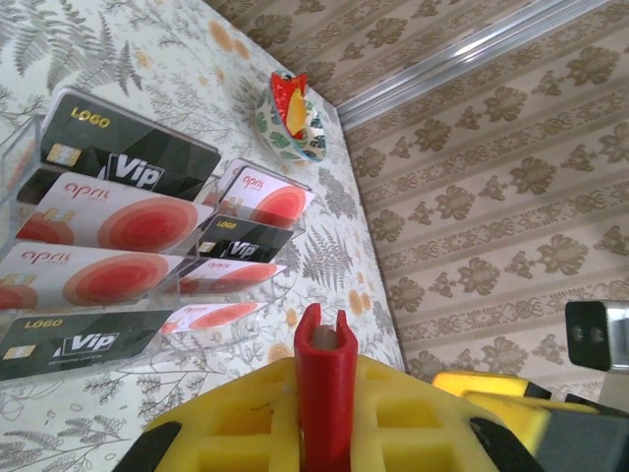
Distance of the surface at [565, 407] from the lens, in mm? The depth is 184 millimetres.
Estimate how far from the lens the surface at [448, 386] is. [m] Approximately 0.245 metres.
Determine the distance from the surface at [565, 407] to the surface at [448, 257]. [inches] Looks like 21.1 inches.
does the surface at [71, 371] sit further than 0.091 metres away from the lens yes
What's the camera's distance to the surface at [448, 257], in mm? Its depth is about 703 millimetres.
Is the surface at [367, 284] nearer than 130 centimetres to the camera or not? yes
